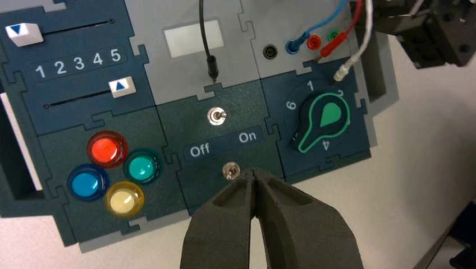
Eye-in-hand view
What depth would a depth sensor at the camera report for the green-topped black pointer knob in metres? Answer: 0.226 m
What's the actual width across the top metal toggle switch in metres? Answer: 0.018 m
